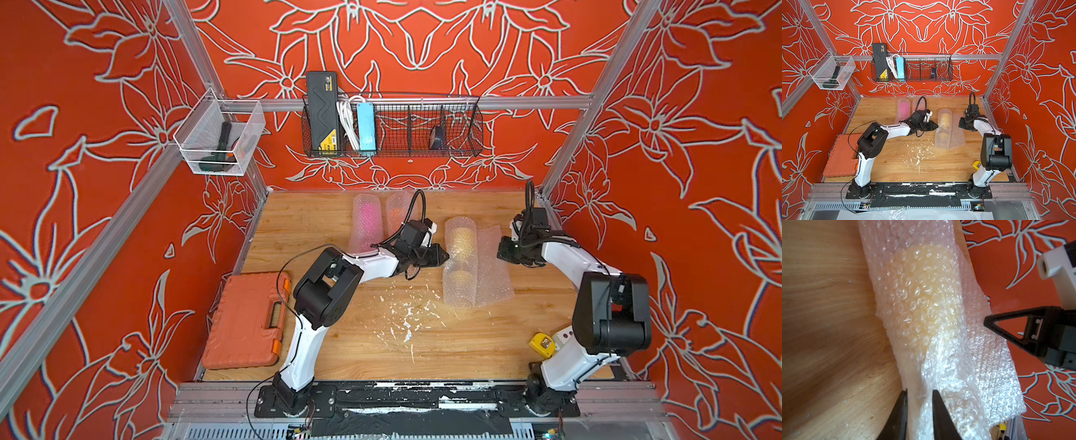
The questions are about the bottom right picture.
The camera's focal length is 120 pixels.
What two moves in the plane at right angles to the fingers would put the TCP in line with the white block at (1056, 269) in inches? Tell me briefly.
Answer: 7.3 in right and 3.1 in up should do it.
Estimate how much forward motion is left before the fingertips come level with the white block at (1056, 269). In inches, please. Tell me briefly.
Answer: Estimated 4.7 in.
